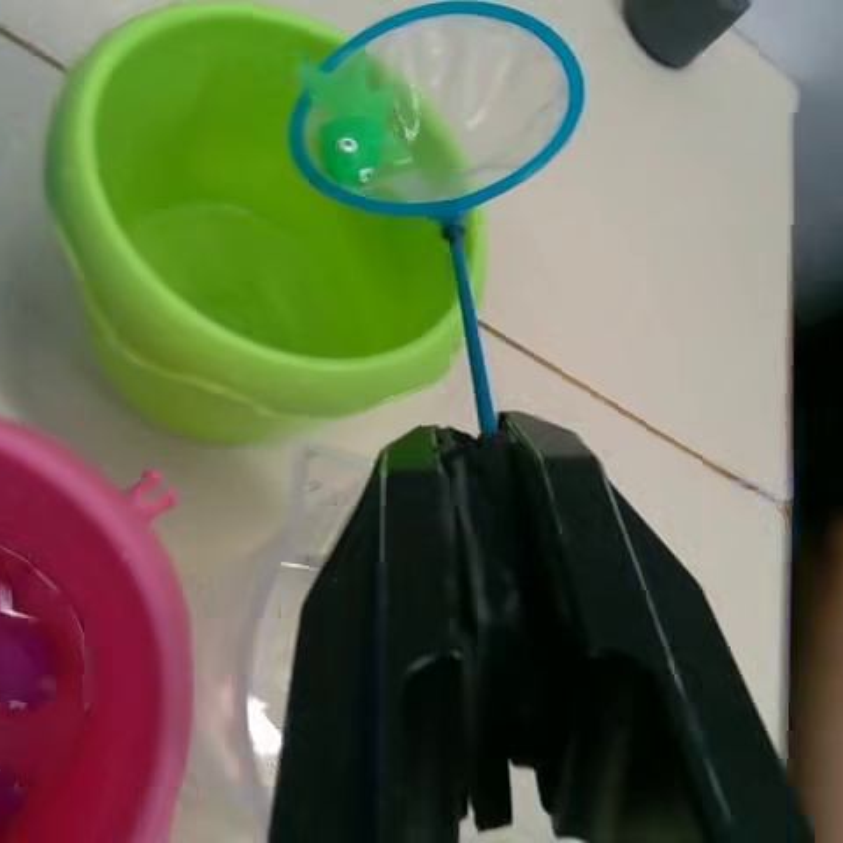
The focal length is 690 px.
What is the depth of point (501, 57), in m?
0.177
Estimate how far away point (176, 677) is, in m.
0.127
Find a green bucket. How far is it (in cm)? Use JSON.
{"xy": [259, 308], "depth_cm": 24.0}
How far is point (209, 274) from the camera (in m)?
0.236
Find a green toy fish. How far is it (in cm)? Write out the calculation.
Location: (357, 141)
Opposite edges: (342, 67), (370, 183)
Apparent size = sqrt((370 - 342)^2 + (183 - 67)^2) = 119 px
True size: about 3.1 cm
Distance from the camera = focal length * true size / apparent size = 690 * 3.1 / 119 = 18.0 cm
